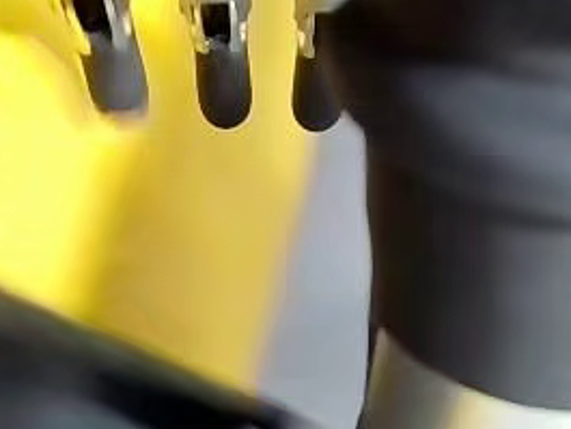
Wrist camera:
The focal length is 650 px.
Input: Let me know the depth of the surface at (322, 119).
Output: 15 cm
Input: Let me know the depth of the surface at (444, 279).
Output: 6 cm
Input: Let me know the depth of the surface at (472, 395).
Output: 7 cm
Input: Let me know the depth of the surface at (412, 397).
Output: 8 cm
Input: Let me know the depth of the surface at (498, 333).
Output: 6 cm
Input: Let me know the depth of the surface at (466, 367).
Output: 7 cm
